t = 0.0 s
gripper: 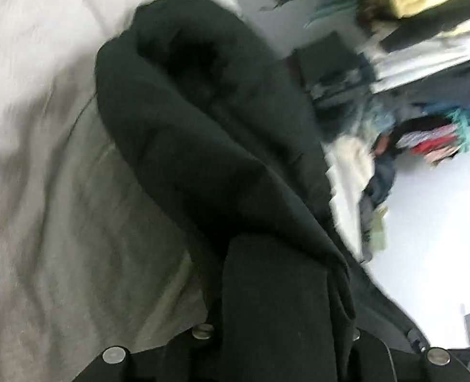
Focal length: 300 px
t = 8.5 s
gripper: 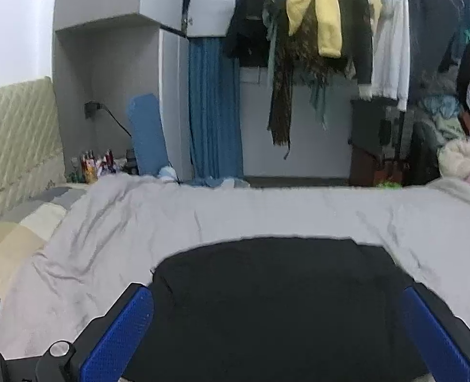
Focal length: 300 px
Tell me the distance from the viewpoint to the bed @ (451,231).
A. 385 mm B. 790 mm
B. 790 mm

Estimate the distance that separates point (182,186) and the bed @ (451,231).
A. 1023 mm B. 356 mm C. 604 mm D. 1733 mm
A. 1023 mm

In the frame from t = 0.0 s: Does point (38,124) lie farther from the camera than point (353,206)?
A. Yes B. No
B. No

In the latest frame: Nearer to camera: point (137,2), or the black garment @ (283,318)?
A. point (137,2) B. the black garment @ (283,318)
B. the black garment @ (283,318)

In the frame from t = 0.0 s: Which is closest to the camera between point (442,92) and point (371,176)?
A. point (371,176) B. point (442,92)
B. point (442,92)

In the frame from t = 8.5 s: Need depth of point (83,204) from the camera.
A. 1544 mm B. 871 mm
B. 871 mm

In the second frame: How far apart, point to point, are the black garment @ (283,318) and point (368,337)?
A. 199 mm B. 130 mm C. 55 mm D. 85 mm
B. 130 mm

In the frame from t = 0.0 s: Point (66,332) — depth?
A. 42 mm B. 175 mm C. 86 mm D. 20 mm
B. 175 mm

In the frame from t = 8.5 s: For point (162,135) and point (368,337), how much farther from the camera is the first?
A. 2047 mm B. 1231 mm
B. 1231 mm

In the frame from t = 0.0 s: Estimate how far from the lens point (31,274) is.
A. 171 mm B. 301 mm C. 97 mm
A. 171 mm

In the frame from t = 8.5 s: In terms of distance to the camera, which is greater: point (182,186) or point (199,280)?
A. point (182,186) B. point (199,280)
A. point (182,186)

